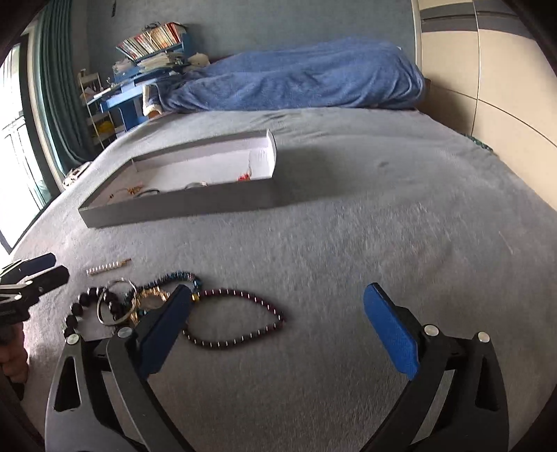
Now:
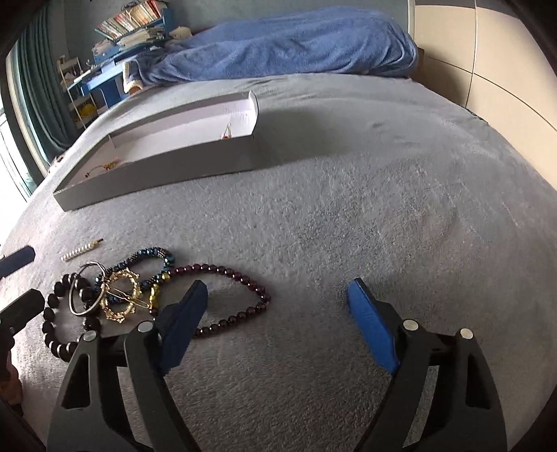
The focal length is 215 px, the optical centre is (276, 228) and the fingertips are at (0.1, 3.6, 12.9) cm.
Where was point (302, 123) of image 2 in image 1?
[315, 162]
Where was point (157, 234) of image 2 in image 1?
[185, 260]
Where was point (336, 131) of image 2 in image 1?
[345, 171]
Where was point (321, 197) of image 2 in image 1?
[330, 235]
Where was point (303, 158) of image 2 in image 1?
[315, 197]
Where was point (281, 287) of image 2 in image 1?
[295, 310]
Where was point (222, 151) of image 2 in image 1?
[243, 191]
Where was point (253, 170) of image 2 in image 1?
[271, 208]
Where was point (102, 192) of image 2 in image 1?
[128, 215]
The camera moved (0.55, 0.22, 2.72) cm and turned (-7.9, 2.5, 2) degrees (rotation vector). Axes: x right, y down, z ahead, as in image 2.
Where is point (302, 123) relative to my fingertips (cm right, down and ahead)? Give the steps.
In image 1: (315, 162)
Lens distortion: small
Corrected for the turn = (315, 162) rotated by (7.9, -2.5, -2) degrees = (304, 127)
Disparity in y = 127 − 123 = 4 px, too small to triangulate
Estimated depth ≈ 27.2 cm
Right of the camera ≈ 3.7 cm
Down from the camera ≈ -14.6 cm
From the fingertips = (right, down, depth) − fingertips = (3.7, -14.6, 27.2) − (0.1, 3.6, 12.9) = (3.6, -18.2, 14.3) cm
Between the fingers? no
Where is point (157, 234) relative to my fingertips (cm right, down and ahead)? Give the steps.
In image 1: (185, 260)
Lens distortion: too large to triangulate
Estimated depth ≈ 15.3 cm
Right of the camera ≈ -9.5 cm
Down from the camera ≈ 0.5 cm
From the fingertips = (right, down, depth) − fingertips = (-9.5, 0.5, 15.3) − (0.1, 3.6, 12.9) = (-9.6, -3.1, 2.4) cm
Between the fingers? no
